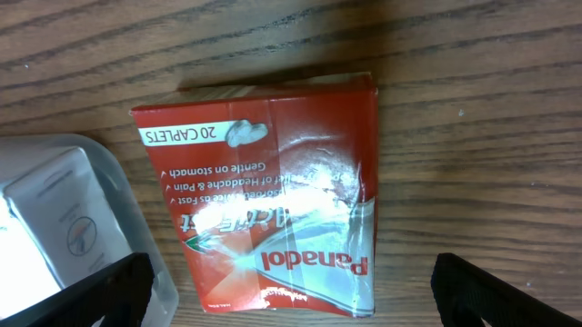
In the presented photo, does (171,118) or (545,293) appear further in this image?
(545,293)

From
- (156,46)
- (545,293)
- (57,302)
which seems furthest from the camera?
(545,293)

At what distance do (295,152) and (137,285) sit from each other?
6.2 cm

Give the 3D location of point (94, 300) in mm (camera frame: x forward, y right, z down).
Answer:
(69, -46, 33)

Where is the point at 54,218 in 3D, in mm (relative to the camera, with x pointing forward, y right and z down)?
(96, -77, 19)

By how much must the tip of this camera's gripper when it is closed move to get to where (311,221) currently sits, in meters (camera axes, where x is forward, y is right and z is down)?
(0.000, 0.008, -0.016)

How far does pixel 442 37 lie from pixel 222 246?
0.100 m

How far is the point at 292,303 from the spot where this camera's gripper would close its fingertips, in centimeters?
2.9

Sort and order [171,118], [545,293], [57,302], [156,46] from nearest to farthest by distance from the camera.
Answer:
[57,302] → [171,118] → [156,46] → [545,293]

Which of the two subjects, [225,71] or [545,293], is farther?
[545,293]

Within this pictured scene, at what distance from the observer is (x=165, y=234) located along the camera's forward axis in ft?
0.485

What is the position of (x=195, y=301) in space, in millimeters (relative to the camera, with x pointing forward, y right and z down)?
(171, -54, 81)

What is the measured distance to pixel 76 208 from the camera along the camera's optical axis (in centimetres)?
10.5

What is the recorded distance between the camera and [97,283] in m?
0.071

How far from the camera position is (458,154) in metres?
0.109

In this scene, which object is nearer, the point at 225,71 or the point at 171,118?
the point at 171,118

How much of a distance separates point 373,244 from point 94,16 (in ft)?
0.408

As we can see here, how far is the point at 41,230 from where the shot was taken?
0.301 feet

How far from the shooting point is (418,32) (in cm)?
9.2

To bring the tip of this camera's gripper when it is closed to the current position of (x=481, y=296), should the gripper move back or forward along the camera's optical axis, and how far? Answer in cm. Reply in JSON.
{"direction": "back", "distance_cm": 2.4}

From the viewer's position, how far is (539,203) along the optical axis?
0.114 metres

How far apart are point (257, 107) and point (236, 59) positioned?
0.109 feet

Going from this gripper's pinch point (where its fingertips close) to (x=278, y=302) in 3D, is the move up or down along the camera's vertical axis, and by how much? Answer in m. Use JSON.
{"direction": "down", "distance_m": 0.020}

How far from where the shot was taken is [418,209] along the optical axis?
0.122 meters

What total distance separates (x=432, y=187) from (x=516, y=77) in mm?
47

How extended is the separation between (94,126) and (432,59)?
133mm

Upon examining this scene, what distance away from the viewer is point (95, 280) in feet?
0.237
